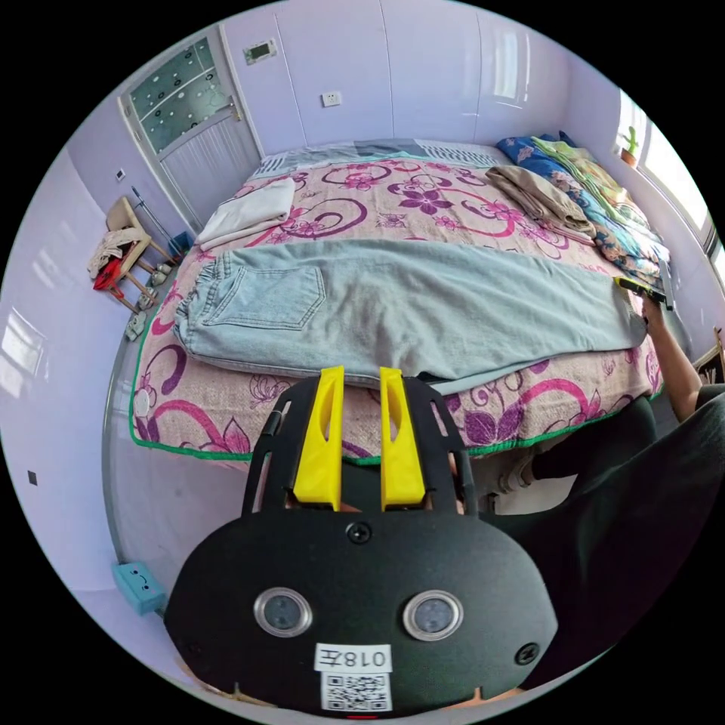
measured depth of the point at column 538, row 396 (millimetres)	278
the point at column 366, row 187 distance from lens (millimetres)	540
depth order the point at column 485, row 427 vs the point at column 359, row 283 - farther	point at column 359, row 283
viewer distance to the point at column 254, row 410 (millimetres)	289
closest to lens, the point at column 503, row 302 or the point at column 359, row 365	point at column 359, row 365
